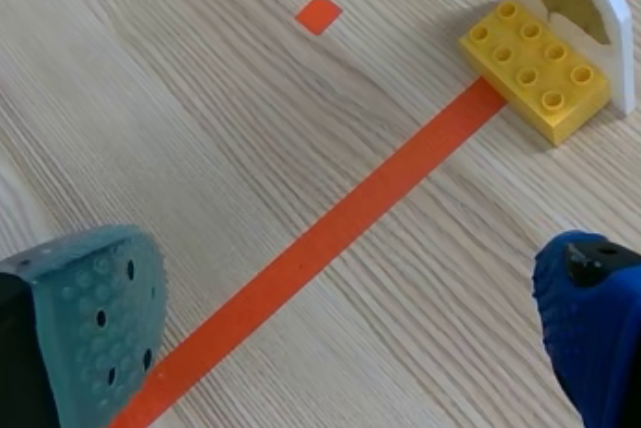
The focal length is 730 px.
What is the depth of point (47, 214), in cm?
37.2
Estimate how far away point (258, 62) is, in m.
0.377
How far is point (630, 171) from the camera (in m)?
0.312
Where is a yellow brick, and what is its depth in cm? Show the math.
Pixel: (540, 75)
Opposite edges: (488, 17), (586, 119)
Span in pixels = sqrt((586 - 488)**2 + (119 - 17)**2) = 141 px
Actual span ~ 6.5 cm
Depth = focal length * actual span / span in pixels = 730 * 6.5 / 141 = 33.7 cm
